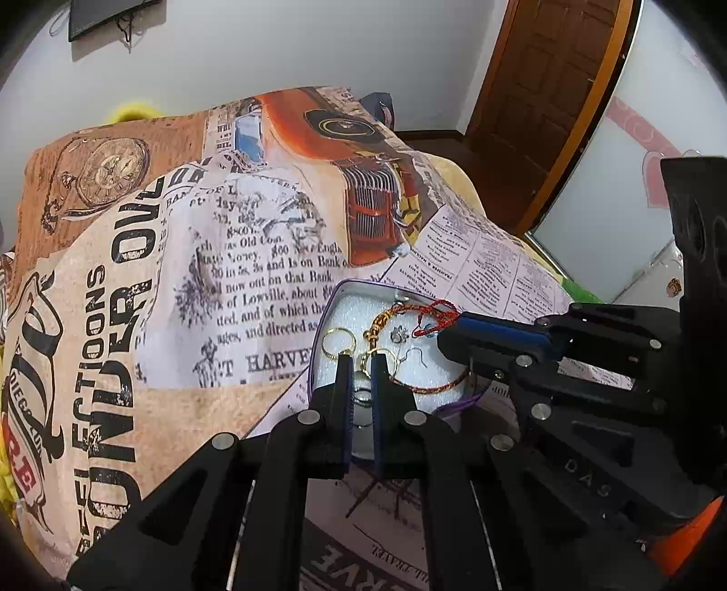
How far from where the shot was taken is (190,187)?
0.178 metres

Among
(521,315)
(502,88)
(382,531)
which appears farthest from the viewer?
(502,88)

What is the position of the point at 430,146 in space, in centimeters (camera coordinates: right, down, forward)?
(44.5, -100.1, 168.3)

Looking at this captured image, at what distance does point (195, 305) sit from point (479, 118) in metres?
2.113

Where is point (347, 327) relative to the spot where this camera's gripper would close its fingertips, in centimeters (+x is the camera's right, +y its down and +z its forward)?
(-0.9, -1.6, 2.4)

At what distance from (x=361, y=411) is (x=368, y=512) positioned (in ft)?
0.193

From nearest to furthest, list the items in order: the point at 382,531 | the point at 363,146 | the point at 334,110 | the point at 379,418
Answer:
the point at 379,418
the point at 382,531
the point at 363,146
the point at 334,110

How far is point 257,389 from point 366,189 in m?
0.189

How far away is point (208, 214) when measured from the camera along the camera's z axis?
0.553ft

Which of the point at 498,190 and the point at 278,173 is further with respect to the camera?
the point at 498,190

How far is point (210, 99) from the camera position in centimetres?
82.6

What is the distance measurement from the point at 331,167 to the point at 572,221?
1.077 m

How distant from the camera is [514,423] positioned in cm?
14.0

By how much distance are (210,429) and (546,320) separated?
0.605 feet

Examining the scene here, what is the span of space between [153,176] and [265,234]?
265 mm

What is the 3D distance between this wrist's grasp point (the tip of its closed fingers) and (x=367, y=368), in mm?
10

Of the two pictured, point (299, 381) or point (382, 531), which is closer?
point (382, 531)

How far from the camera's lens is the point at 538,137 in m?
1.285

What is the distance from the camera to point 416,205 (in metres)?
0.270

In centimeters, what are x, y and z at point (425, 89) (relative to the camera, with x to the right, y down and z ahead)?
(38.1, -127.1, 137.1)

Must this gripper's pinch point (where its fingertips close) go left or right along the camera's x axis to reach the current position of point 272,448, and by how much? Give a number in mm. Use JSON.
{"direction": "left", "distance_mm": 24}

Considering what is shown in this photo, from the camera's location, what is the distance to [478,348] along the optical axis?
0.117 m

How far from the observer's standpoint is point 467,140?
1.760 m

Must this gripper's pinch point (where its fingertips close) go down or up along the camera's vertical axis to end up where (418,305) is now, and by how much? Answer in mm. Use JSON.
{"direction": "up", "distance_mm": 28}

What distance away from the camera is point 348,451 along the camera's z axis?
0.070 metres

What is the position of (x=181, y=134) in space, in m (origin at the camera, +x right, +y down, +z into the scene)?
(-0.359, -0.312, 0.395)

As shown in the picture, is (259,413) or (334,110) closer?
(259,413)
